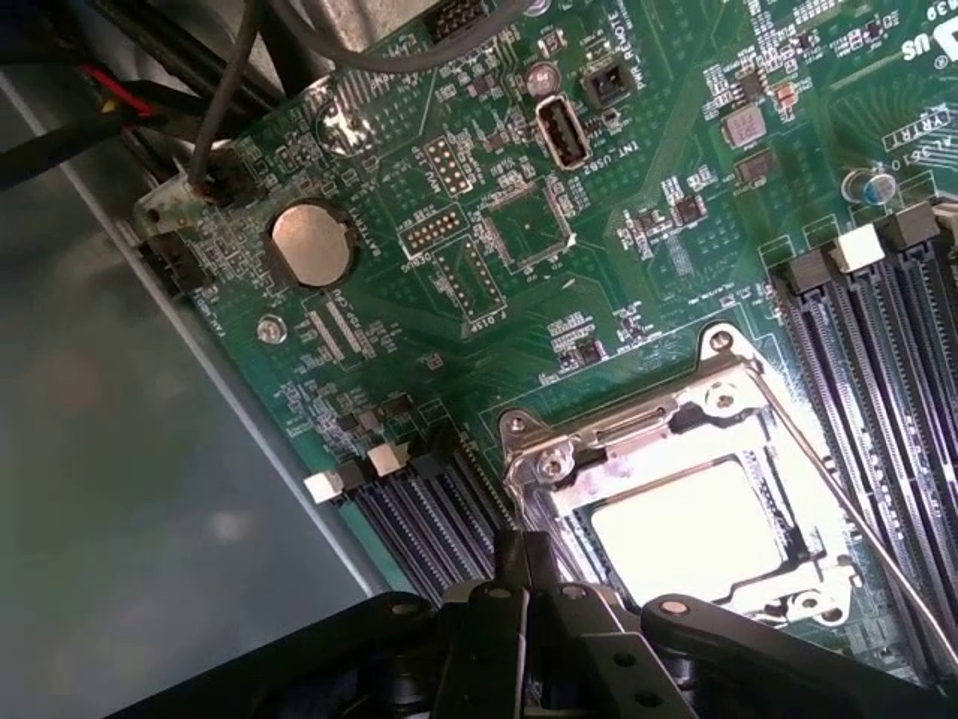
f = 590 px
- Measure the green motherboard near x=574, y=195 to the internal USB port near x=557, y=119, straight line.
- distance from the green motherboard near x=574, y=195 to the internal USB port near x=557, y=119 is roughly 2.2 cm
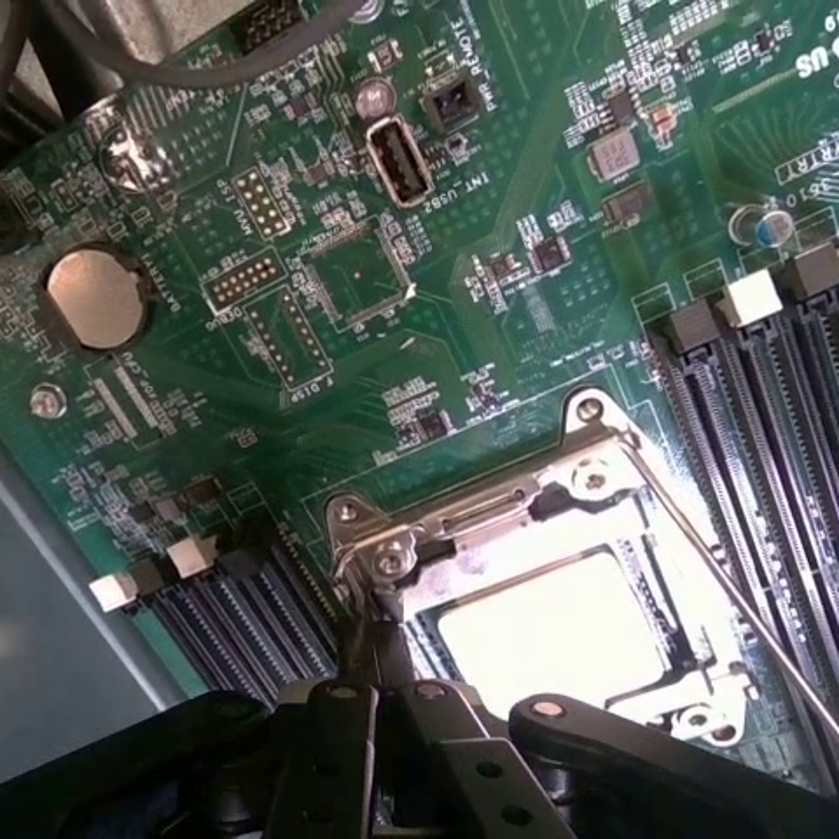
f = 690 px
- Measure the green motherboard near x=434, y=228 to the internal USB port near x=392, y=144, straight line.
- distance from the green motherboard near x=434, y=228 to the internal USB port near x=392, y=144 is roughly 2.1 cm
